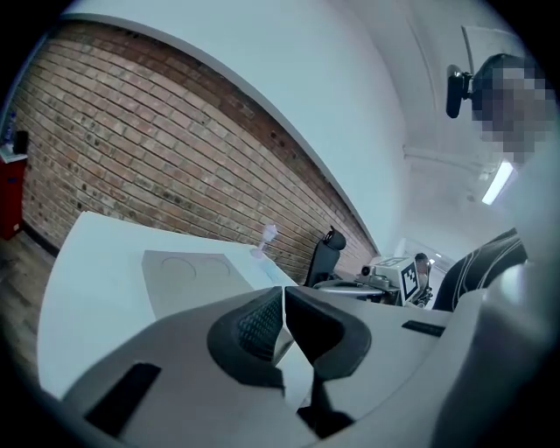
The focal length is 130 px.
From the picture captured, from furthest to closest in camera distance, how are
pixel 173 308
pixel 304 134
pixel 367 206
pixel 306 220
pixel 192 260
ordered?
pixel 367 206, pixel 306 220, pixel 304 134, pixel 192 260, pixel 173 308

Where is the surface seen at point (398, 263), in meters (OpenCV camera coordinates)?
(0.207, 0.072, 0.181)

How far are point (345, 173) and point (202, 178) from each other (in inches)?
36.69

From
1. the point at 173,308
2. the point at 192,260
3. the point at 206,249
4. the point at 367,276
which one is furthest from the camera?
the point at 206,249

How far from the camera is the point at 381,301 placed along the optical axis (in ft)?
0.526

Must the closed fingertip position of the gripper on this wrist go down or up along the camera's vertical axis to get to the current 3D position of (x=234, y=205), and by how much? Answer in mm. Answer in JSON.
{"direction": "up", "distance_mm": 156}

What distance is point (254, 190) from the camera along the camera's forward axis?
2.461 feet

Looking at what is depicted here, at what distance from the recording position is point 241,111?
1.777 feet

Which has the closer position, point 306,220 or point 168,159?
point 168,159

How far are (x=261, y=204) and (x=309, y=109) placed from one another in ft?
2.004

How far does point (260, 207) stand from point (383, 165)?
1.386m

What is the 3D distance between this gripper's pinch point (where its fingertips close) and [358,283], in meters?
0.174

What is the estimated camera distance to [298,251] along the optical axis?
1.156m

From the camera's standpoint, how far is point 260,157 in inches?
27.29

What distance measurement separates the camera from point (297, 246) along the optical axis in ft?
3.665

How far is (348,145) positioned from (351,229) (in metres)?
1.020

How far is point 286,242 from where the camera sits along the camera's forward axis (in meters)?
1.040

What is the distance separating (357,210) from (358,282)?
1.133m

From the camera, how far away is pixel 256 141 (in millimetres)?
646

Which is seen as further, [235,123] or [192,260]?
[235,123]

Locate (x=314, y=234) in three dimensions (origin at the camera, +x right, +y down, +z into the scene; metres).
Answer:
(0.307, 0.099, 1.172)

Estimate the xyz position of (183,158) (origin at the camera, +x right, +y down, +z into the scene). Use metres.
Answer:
(-0.464, -0.307, 0.510)

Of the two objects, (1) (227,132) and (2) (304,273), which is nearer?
(1) (227,132)

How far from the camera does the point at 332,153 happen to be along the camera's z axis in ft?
2.508

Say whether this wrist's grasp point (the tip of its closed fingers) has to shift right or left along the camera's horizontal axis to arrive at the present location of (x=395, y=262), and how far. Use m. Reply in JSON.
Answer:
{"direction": "right", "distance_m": 0.208}

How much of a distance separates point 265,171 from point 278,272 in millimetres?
563

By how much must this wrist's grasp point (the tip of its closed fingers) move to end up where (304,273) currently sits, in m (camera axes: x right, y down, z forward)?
(0.241, 0.483, 1.234)
